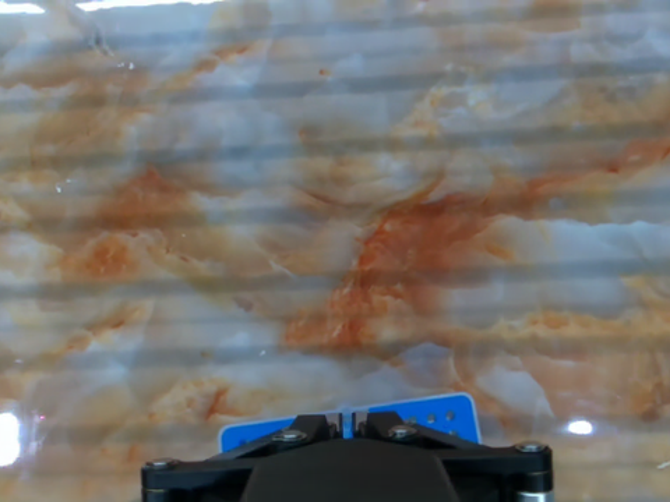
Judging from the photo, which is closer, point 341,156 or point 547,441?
point 547,441

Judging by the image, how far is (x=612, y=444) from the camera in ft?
1.04

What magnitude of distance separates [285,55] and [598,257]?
221mm

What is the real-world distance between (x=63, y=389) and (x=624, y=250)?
31.8cm

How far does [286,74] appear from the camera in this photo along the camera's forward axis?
39.1 centimetres

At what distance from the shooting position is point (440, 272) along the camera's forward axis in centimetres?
34.8

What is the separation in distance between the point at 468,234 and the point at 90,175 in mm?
229

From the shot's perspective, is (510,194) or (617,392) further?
(510,194)

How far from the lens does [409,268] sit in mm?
351

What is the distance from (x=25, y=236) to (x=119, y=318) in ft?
0.26

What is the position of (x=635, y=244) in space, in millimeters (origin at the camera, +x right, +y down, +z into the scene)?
(164, -3, 340)

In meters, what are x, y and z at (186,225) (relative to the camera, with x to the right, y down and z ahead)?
(-0.087, -0.015, 0.372)

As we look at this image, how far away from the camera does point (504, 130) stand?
36.6cm

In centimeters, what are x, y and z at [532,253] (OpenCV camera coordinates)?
(10.9, 0.1, 34.5)

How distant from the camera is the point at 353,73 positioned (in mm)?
386

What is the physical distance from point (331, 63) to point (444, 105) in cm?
7.5

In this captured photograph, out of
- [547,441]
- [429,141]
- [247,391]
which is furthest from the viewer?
[429,141]

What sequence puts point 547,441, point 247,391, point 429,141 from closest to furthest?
point 547,441, point 247,391, point 429,141

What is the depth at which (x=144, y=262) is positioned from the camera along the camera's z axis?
1.211 ft

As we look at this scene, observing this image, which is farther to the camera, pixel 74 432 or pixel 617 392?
pixel 74 432

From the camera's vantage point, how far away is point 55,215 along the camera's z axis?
38.3cm

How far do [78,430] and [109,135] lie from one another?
0.17 meters

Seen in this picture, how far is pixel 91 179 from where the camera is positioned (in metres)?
0.39
